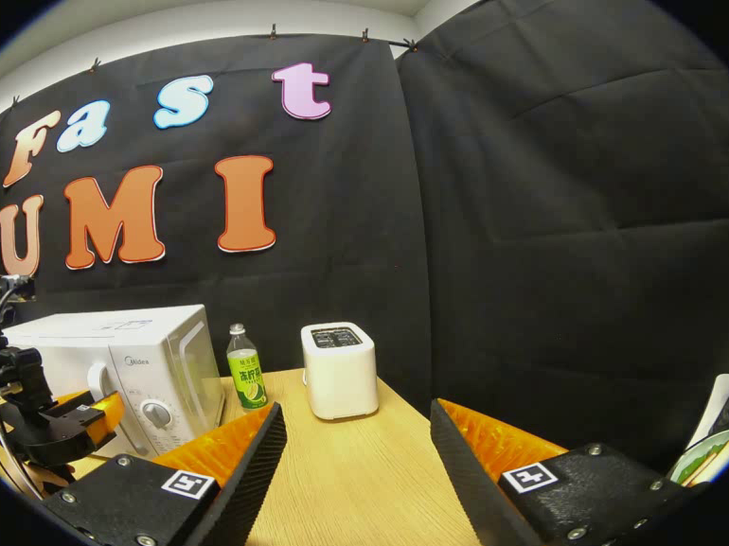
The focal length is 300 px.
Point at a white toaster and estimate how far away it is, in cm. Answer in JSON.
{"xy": [337, 369], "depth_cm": 48.7}
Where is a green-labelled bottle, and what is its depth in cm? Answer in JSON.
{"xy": [245, 377], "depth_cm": 52.2}
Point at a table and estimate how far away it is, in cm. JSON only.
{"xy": [349, 501], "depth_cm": 27.1}
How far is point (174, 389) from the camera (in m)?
0.309
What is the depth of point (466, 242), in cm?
88.2
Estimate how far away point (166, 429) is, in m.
0.298
